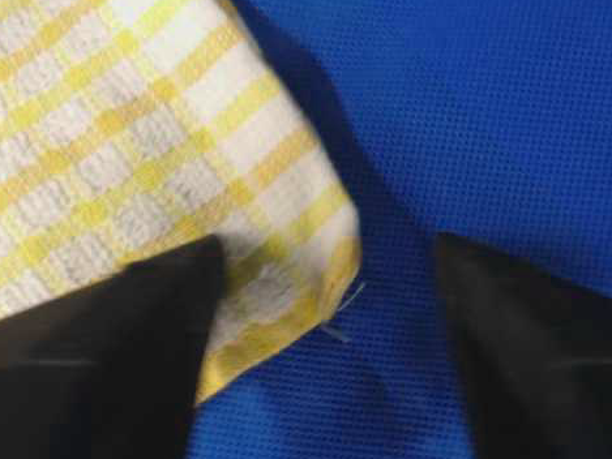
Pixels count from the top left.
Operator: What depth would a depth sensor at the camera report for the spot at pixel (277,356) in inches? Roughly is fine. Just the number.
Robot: 7
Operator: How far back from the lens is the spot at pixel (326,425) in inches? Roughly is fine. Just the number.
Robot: 6
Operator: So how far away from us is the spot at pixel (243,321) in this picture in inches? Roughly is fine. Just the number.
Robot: 7
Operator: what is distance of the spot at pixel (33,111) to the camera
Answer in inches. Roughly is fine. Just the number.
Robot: 7
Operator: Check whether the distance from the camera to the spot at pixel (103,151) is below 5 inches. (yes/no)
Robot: No
